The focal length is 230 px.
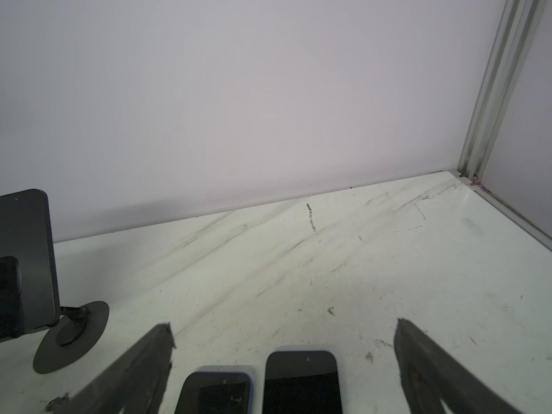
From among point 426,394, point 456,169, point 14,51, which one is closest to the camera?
point 426,394

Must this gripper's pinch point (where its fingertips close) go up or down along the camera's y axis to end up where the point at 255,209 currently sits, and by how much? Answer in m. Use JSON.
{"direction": "up", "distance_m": 0.044}

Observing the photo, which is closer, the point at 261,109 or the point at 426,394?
the point at 426,394

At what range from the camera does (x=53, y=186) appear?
0.452m

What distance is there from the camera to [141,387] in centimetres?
8.0

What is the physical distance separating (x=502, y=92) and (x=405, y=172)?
18.1 cm

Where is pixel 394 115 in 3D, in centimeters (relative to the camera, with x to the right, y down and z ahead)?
(21.0, -15.3, 40.6)

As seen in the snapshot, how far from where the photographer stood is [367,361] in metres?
0.232

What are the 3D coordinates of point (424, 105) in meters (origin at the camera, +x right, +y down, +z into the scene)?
(0.260, -0.168, 0.399)

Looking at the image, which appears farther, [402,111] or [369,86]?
[402,111]

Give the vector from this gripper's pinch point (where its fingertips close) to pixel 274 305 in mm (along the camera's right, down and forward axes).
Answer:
(-2, 66, 198)

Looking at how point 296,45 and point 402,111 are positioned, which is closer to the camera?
point 296,45

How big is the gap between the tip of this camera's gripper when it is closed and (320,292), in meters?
0.215

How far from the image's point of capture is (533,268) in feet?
0.888

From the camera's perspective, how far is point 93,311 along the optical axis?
1.101 feet

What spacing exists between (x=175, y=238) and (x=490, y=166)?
596mm

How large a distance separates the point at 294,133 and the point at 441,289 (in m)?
0.304

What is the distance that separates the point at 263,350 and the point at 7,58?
514mm

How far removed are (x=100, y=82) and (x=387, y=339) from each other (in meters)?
0.507

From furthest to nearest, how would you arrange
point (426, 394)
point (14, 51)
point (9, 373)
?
point (14, 51)
point (9, 373)
point (426, 394)

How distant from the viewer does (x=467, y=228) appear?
33.0 cm

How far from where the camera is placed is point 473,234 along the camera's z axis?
0.321 meters

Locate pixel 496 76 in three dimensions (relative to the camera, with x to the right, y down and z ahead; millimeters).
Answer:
(348, -192, 355)

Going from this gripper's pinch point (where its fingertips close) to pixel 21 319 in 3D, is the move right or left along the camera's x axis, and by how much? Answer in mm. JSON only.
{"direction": "left", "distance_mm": 271}

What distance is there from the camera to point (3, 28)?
31.5 cm

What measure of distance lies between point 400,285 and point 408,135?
27.7 cm

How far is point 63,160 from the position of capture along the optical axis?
424mm
